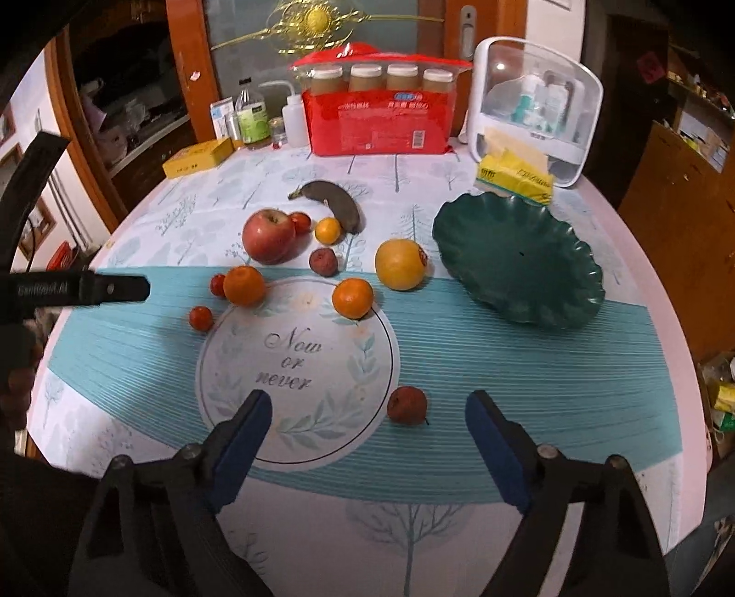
Could you estimate how far the yellow box at (198, 157) is from the camera in m? No need to be exact.
Answer: About 0.51 metres.
What's the distance from my viewpoint to the empty dark green plate at (519, 262) in m? No need to be exact.
Answer: About 0.31 metres.
In this picture, how far from the camera is the dark banana at (338, 205) in m? No need to be exact.
Answer: About 0.35 metres.
What's the range from the camera to the dark red fruit at (407, 404) in m? No need to be exact.
Answer: About 0.20 metres.
Point (442, 85) nearer to the lens than the red apple at (268, 235)?
Answer: No.
So which is further, point (430, 321) or the white box at (533, 106)?
Answer: The white box at (533, 106).
I'm trying to tell which is farther from the camera, point (434, 202) or point (546, 412).
Answer: Point (434, 202).
Determine whether point (303, 294) is positioned farther from the camera than point (520, 115).
Answer: No.
